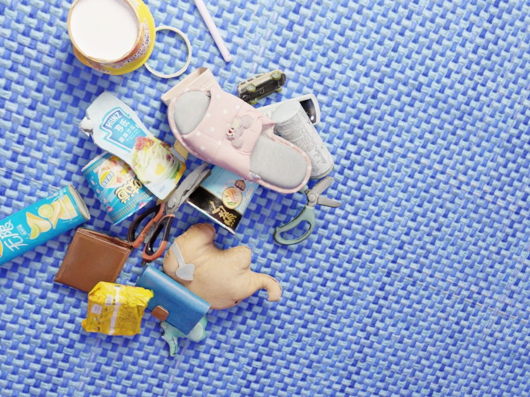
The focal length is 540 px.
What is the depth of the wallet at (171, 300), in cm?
96.2
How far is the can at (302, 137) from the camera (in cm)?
95.7
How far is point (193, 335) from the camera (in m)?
1.004
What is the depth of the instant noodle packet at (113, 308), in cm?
95.0
